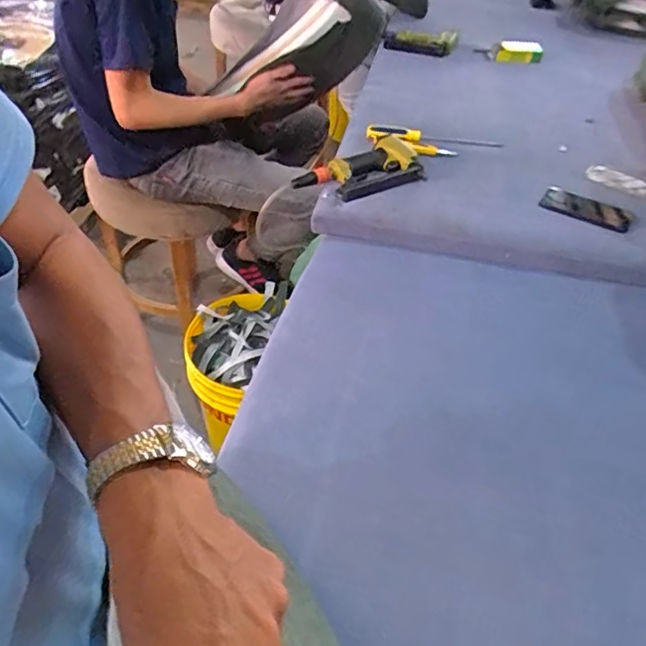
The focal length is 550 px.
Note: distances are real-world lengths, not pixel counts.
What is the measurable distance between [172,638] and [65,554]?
10.5cm

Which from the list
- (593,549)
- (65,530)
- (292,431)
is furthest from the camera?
(292,431)

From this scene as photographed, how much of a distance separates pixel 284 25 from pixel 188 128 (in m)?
0.359

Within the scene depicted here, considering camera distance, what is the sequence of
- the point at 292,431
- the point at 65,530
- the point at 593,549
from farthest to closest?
the point at 292,431 > the point at 593,549 > the point at 65,530

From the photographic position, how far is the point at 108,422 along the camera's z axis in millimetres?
295

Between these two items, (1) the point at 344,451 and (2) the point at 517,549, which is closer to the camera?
(2) the point at 517,549

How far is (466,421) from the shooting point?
0.724 meters

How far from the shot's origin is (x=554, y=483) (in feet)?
2.125

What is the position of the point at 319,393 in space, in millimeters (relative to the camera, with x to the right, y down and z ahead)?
(-4, 93, 723)

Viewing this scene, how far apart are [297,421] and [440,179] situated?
1.983 ft

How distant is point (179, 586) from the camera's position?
25.3 cm

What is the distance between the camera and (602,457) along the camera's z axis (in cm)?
67.7

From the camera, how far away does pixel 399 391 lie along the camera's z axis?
754mm

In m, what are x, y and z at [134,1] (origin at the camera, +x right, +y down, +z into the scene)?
(-0.373, -0.637, 1.090)

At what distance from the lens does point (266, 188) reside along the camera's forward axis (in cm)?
129.7

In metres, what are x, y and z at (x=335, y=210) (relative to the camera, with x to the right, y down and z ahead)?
(0.022, -0.207, 1.016)

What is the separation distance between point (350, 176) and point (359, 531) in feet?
2.216

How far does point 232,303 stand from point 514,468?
913 mm

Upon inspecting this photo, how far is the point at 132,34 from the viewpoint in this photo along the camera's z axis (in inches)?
43.73

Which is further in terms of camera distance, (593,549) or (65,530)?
(593,549)

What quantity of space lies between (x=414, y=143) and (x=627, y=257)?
0.488 meters

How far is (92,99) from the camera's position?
46.18 inches
